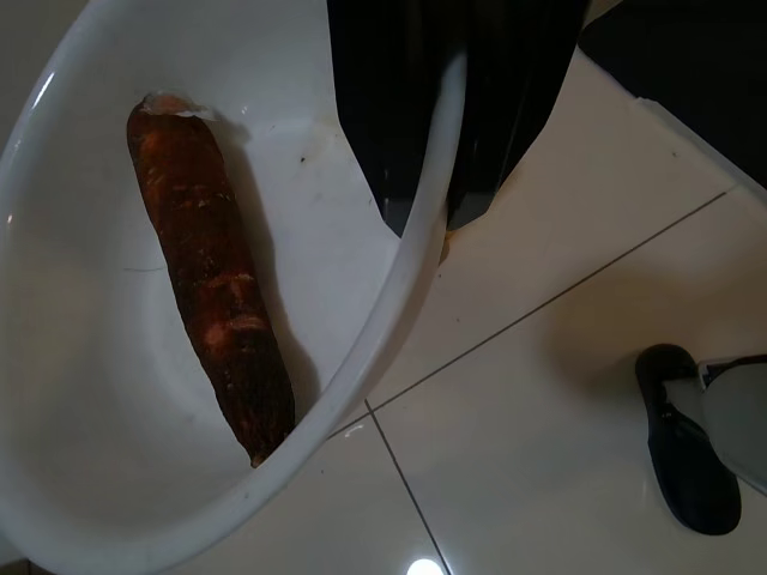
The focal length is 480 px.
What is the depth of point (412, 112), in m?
0.067
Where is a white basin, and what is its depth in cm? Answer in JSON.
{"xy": [72, 480], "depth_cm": 12.3}
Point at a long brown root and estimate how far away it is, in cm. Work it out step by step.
Location: (216, 274)
Opposite edges: (174, 290), (254, 264)
Apparent size = √((254 − 174)² + (290 − 264)²) = 84 px
Actual size ≈ 2.2 cm
Distance from the camera = focal length × actual size / apparent size = 480 × 2.2 / 84 = 12.6 cm
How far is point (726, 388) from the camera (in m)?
0.344
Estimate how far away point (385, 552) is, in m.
0.604
